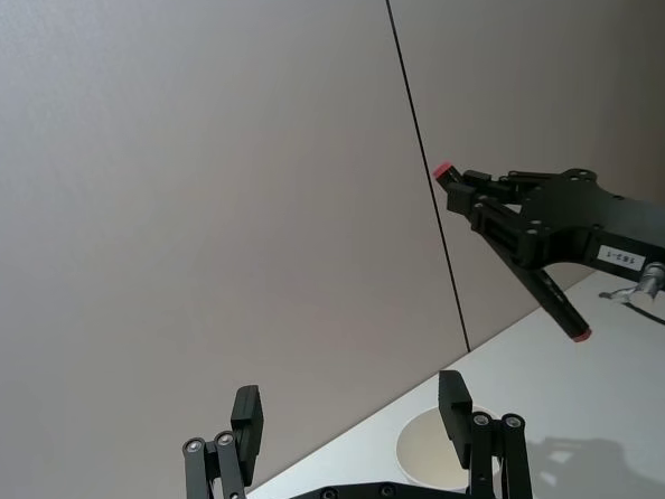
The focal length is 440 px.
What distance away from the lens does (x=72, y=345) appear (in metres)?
0.428

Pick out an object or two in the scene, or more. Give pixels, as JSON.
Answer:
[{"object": "pen", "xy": [556, 303]}]

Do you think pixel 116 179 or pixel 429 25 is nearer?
pixel 116 179

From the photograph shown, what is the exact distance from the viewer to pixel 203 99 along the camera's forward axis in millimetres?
449

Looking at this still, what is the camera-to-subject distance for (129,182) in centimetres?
43.0

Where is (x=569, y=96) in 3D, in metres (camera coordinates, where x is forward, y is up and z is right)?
(0.685, 0.237, 0.368)

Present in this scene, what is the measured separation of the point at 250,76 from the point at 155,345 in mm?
303

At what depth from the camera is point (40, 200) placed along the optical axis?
398 millimetres

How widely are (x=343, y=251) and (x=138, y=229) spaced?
0.238 metres

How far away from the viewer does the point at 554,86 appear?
2.188ft

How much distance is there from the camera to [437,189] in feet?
1.982

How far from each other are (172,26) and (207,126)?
0.322ft

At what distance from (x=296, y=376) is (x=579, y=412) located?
1.081 feet

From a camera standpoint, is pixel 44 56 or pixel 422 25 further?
pixel 422 25

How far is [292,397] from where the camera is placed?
1.820 feet

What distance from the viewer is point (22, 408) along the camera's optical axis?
1.364ft

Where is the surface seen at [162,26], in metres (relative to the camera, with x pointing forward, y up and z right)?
(0.422, 0.215, -0.163)
